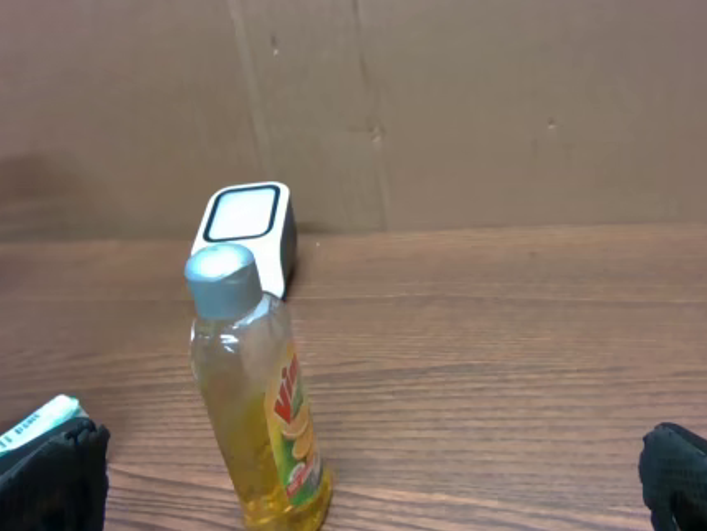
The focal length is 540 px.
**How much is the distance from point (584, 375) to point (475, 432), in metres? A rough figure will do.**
Roughly 0.09 metres in a straight line.

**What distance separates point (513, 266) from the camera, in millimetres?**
Depth: 527 millimetres.

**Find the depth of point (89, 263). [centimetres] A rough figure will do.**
Point (89, 263) sits about 71 centimetres away.

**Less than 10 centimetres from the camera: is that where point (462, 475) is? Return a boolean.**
false

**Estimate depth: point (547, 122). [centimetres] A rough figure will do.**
Somewhere near 55 centimetres.

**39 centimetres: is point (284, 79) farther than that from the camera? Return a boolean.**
true

